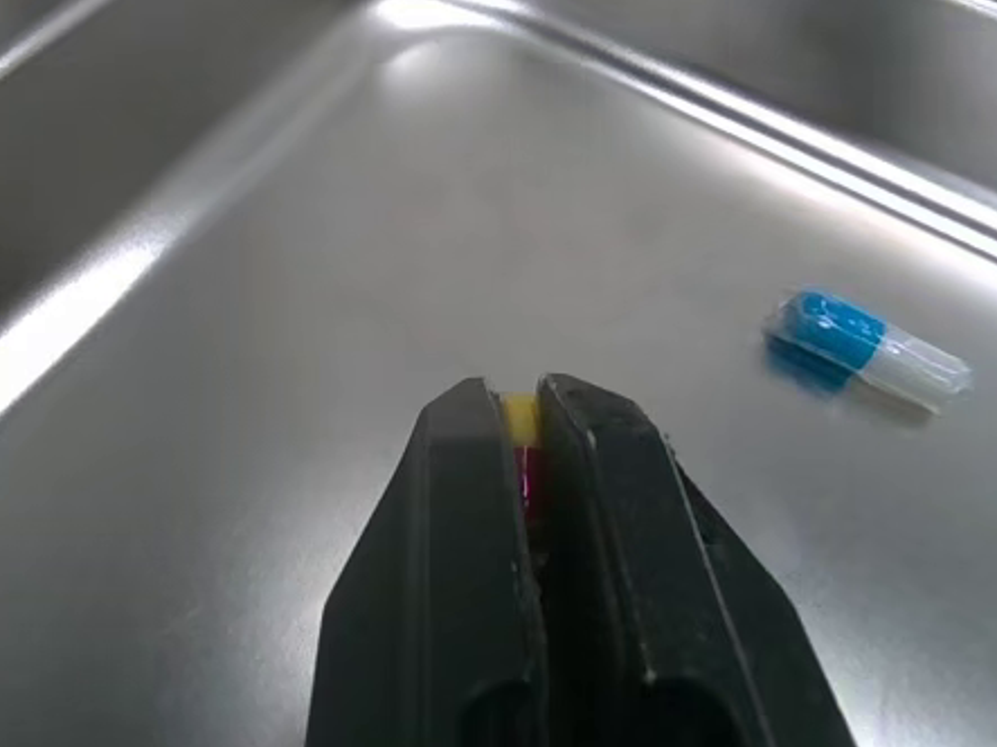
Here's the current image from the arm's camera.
Compare the depth of the blue-white capsule near (x=813, y=320) and the shiny rectangular steel tray near (x=424, y=95). Which is farther?
=> The shiny rectangular steel tray
